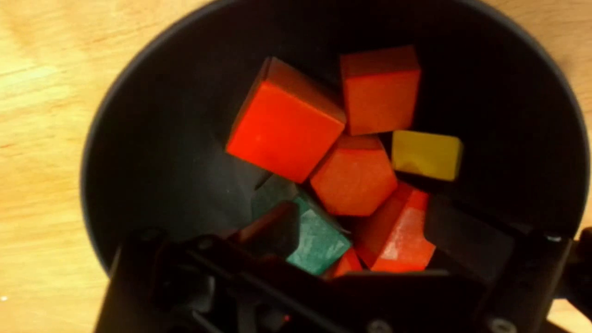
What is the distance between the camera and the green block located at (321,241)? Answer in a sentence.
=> The estimated depth of the green block located at (321,241) from the camera is 16.4 centimetres.
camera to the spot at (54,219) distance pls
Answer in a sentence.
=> The spot at (54,219) has a depth from the camera of 22.5 centimetres.
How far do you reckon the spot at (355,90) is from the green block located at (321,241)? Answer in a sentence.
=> The direct distance between the spot at (355,90) and the green block located at (321,241) works out to 7.3 centimetres.
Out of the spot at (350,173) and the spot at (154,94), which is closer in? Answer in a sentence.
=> Comparing the spot at (350,173) with the spot at (154,94), the nearer to the camera is the spot at (154,94).
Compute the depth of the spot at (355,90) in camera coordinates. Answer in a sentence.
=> The z-distance from the camera to the spot at (355,90) is 13.5 centimetres.
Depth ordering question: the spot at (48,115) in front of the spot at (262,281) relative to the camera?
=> no
